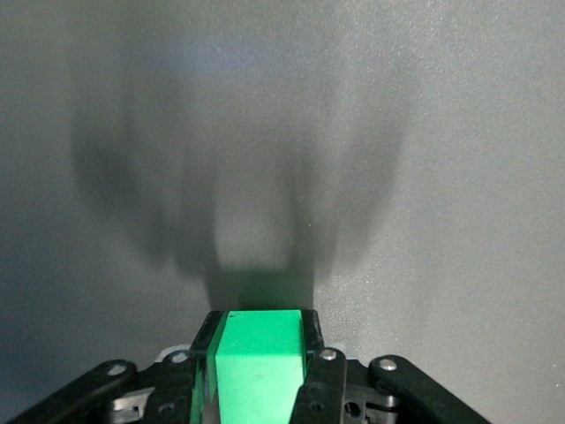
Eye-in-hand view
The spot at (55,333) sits 18 cm from the camera.
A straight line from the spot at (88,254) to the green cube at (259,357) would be 10 cm long.
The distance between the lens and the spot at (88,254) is 16 cm.
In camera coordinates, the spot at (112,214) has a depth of 16 cm.
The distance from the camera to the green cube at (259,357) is 12 cm.
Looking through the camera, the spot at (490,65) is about 13 cm away.
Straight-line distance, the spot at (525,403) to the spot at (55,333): 25 cm.
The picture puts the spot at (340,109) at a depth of 14 cm.
